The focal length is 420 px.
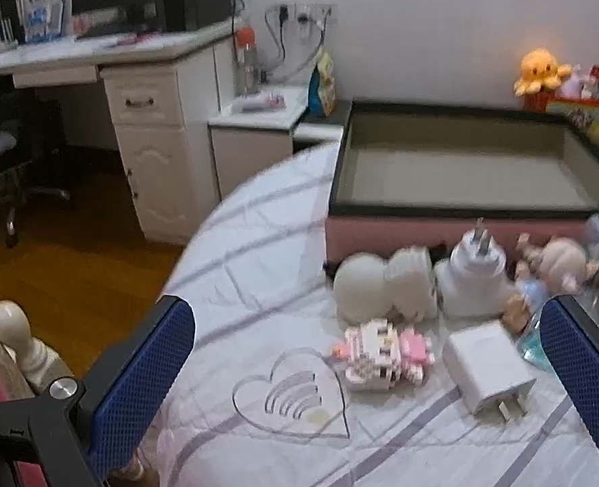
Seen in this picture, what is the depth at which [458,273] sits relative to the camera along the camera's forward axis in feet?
0.864

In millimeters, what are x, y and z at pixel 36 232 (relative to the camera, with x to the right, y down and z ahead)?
(-1192, 0, 1619)

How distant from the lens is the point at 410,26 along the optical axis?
4.337ft

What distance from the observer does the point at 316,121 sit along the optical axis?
4.574ft

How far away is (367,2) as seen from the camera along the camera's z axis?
51.80 inches

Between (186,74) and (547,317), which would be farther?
(186,74)

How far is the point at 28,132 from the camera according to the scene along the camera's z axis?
151.8 cm

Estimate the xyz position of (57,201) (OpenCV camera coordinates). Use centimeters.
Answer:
(-121.0, -15.5, 181.8)

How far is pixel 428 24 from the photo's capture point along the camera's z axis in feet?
4.267

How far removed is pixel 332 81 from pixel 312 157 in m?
1.061

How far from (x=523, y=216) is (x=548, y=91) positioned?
117.8cm

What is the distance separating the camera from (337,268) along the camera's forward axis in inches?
12.22

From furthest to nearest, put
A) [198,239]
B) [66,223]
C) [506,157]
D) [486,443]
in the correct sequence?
1. [66,223]
2. [506,157]
3. [198,239]
4. [486,443]

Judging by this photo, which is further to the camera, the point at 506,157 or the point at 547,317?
the point at 506,157

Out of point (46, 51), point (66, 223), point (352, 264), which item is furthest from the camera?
point (66, 223)

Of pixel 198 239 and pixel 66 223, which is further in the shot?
pixel 66 223

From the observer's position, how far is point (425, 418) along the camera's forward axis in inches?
8.48

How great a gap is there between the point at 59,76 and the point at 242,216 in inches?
50.99

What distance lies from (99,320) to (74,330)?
0.324ft

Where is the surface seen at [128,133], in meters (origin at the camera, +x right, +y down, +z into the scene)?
(-0.586, -0.343, 1.291)

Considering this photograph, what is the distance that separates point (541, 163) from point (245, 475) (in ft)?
1.503

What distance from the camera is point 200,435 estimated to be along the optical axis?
22.0 cm
